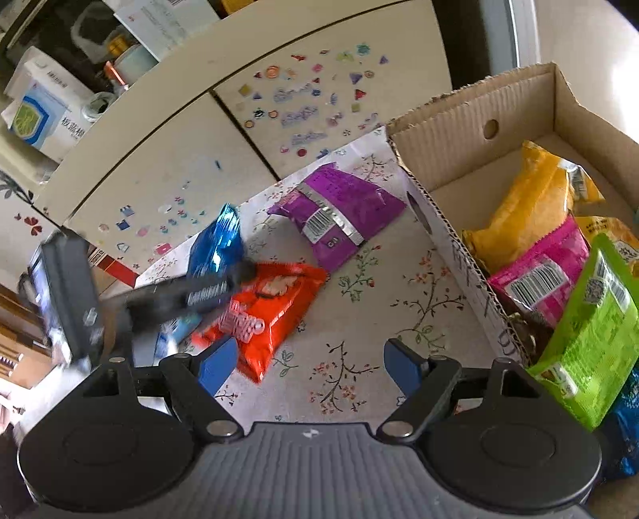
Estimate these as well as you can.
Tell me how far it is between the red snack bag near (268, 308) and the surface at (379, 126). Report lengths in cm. Straight line: 26.1 centimetres.
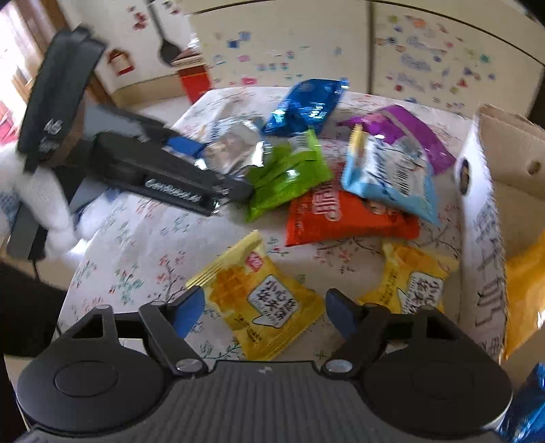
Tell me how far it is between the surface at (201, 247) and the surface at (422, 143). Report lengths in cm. Straight line: 24.6 centimetres.
